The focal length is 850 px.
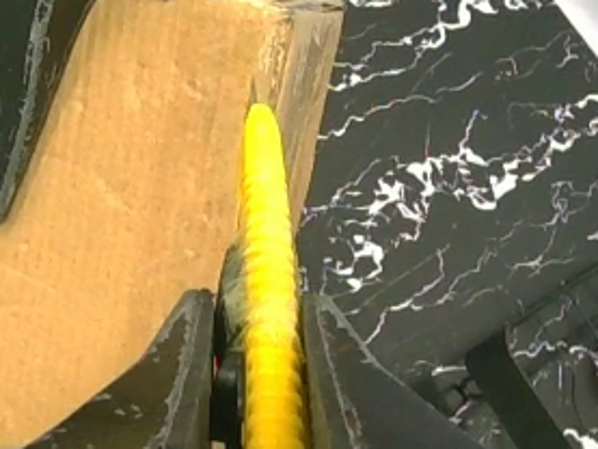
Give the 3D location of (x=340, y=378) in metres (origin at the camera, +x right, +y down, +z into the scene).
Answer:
(0.005, 0.018, 0.100)

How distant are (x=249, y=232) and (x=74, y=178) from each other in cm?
9.9

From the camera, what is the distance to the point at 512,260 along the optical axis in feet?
2.08

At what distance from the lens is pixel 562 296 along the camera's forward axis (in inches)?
24.85

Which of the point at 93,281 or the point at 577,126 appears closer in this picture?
the point at 93,281

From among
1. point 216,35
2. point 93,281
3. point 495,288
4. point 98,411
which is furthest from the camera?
point 495,288

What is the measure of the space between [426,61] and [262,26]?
50.6 centimetres

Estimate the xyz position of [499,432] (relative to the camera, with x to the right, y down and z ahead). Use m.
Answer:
(0.132, 0.137, 0.568)

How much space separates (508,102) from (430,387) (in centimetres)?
26.3

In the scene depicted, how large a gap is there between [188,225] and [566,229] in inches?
19.62

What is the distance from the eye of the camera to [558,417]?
58.8 centimetres

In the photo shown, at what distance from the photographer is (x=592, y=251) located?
2.170ft

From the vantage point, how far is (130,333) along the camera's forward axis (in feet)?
0.78

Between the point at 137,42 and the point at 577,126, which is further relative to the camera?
the point at 577,126

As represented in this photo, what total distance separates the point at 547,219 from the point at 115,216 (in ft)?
1.61

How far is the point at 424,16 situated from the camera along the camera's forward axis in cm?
71.1

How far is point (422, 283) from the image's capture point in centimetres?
59.6

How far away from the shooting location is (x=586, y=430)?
0.59 meters

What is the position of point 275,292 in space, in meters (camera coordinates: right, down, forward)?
(-0.004, 0.011, 0.135)

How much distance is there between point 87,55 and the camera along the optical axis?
22.1 centimetres

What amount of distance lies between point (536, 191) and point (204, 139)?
1.639ft

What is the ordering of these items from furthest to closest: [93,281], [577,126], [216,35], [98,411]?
[577,126], [93,281], [216,35], [98,411]
